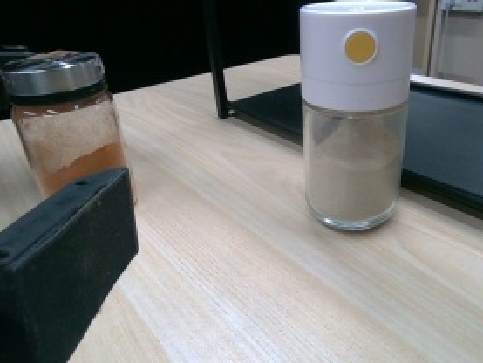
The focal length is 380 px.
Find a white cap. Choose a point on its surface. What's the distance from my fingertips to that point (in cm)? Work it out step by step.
Where the fingertips would meet: pixel (312, 175), depth: about 11.2 cm
White cap: pixel (354, 30), depth: about 17.9 cm
Forward = object depth - fingertip depth = 17.9 - 11.2 = 6.7 cm
Right of the fingertips: about 2.5 cm
Down from the fingertips: about -6.4 cm
Total distance = sqrt(forward^2 + right^2 + down^2) = sqrt(6.7^2 + 2.5^2 + (-6.4)^2) = 9.6 cm
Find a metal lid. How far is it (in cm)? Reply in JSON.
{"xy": [49, 75], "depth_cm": 20.8}
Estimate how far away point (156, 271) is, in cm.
20.8
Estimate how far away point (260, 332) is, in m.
0.17
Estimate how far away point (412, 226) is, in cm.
23.1
